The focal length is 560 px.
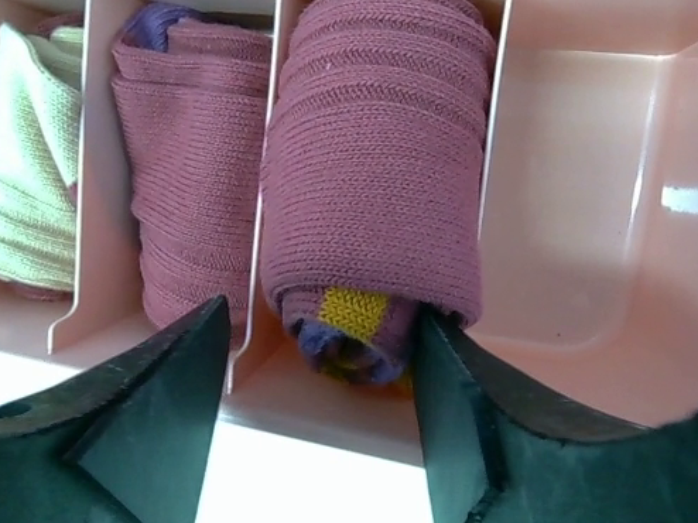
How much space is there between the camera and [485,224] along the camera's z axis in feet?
0.67

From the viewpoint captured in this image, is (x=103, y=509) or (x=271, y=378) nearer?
(x=103, y=509)

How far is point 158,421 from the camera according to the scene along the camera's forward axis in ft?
0.31

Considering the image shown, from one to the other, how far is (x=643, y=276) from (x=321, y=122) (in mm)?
129

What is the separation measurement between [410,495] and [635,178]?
5.81 inches

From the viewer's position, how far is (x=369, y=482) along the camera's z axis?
23.0cm

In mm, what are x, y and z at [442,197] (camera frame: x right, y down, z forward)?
(22, -15, 132)

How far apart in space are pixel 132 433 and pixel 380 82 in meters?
0.09

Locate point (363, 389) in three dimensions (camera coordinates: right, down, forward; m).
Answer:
(0.004, 0.036, 0.157)

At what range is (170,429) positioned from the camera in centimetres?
10.0

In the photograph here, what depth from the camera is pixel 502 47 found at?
0.14m

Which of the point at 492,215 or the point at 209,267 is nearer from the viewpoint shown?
the point at 209,267

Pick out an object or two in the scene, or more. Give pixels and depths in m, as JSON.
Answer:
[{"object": "striped roll", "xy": [370, 190], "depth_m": 0.129}, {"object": "cream roll", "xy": [17, 175], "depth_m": 0.172}, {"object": "plain maroon roll", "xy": [188, 147], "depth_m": 0.162}]

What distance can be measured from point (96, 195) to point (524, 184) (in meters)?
0.14

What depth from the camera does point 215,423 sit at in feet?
0.44

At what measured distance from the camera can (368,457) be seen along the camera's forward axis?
0.451ft

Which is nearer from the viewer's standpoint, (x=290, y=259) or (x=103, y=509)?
(x=103, y=509)

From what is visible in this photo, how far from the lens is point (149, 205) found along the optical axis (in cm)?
17.2
